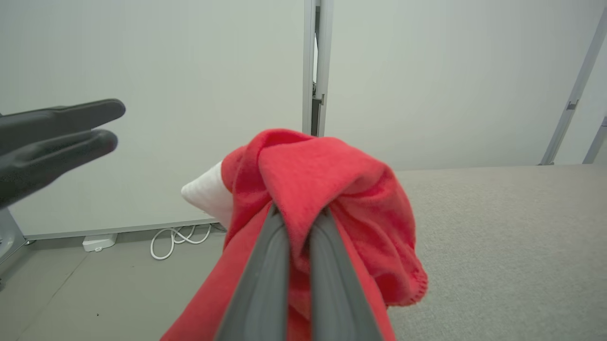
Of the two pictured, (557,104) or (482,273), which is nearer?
(482,273)

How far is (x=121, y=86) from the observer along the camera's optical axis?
61.1 centimetres

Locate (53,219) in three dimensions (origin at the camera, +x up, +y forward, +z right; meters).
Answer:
(-0.162, 0.727, -0.812)

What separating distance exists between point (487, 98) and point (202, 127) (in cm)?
100.4

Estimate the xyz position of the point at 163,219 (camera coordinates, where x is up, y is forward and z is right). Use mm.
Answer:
(-174, 805, -478)

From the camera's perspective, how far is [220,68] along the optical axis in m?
0.642

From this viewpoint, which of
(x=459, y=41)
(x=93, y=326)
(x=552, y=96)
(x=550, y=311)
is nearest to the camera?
(x=550, y=311)

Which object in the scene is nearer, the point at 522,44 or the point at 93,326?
the point at 93,326

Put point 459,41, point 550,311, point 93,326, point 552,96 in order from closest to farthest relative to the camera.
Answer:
1. point 550,311
2. point 93,326
3. point 459,41
4. point 552,96

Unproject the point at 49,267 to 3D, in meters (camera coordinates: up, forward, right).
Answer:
(-0.321, 0.712, -0.819)

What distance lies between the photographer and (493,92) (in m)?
0.824

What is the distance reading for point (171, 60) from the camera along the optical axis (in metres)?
0.611

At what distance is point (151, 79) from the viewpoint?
619 millimetres

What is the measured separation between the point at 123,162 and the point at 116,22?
38.3 centimetres

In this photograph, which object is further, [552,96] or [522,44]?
[552,96]

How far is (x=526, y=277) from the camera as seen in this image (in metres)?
0.266

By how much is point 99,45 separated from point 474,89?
115.7 centimetres

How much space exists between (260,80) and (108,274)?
2.489 feet

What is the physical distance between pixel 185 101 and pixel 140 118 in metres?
0.137

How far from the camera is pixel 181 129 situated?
0.690 meters

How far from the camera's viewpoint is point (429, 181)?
1.630 ft

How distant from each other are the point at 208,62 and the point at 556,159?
1.460 metres

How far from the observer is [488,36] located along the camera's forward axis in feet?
2.399
